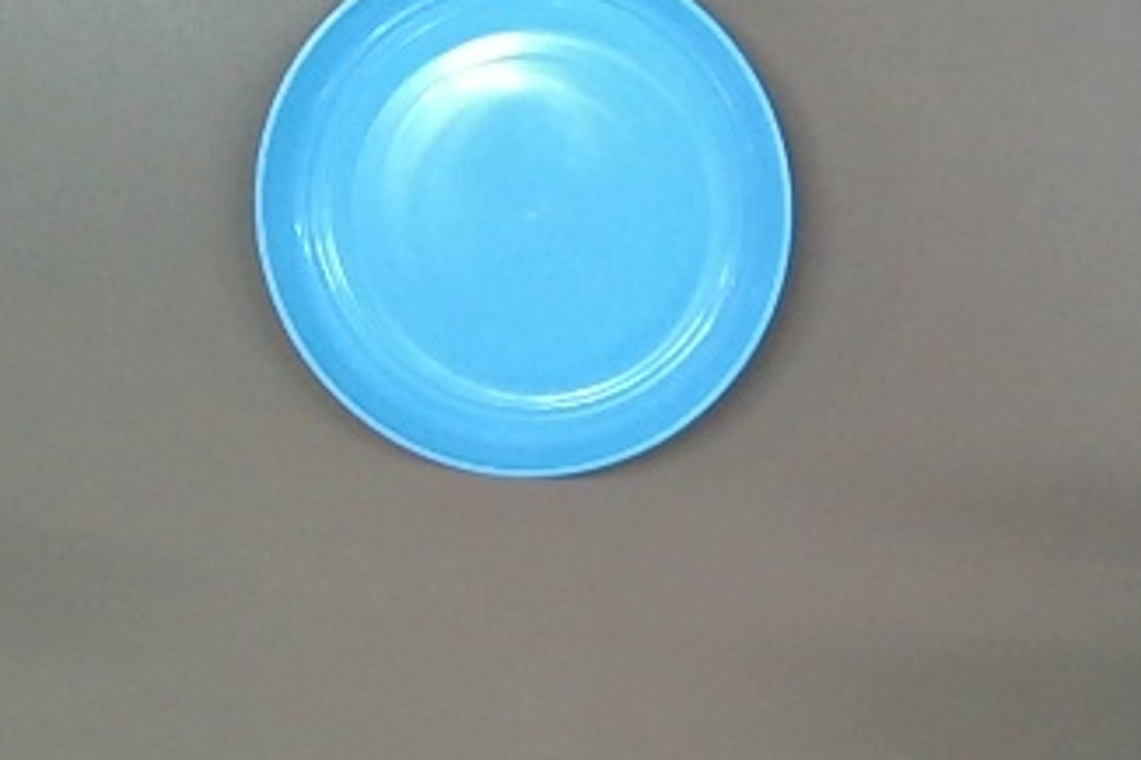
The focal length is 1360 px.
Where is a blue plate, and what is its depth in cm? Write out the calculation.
Location: (523, 176)
Edges: (257, 206), (789, 206)
Size in pixels = 789 - 257 = 532 px
Actual size ≈ 19.9 cm
Depth = focal length · actual size / size in pixels = 1360 · 19.9 / 532 = 50.9 cm
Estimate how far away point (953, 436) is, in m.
0.542
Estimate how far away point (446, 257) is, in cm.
52.3
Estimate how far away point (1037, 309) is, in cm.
53.4
